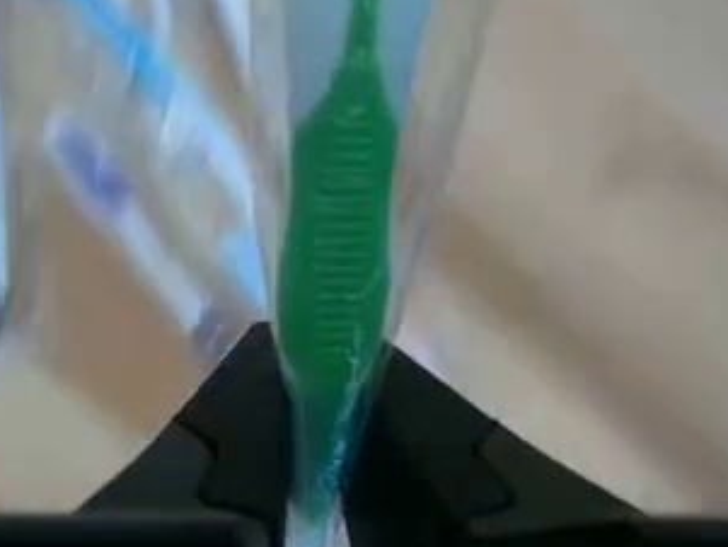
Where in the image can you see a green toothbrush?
[337,197]

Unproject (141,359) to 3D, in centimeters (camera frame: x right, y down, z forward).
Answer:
(-6.0, 2.3, 20.6)

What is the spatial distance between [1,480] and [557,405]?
157mm

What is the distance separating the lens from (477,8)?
0.230 m

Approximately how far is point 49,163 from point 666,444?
0.195m

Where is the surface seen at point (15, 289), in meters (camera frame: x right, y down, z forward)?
(-0.089, 0.004, 0.190)

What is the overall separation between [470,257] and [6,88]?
13.6 cm

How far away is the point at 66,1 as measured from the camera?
19.4cm

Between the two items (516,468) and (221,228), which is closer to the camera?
(516,468)

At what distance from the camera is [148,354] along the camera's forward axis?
0.679ft

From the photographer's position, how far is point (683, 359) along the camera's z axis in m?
0.253

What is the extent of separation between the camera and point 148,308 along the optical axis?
20.6 centimetres

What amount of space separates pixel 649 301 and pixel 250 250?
0.395ft

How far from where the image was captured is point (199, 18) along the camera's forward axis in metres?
0.205

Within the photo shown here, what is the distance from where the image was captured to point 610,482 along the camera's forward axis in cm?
24.7

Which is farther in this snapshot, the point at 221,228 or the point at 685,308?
the point at 685,308

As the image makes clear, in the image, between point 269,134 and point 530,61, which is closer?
point 269,134

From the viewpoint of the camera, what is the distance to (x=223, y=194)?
21.0 cm
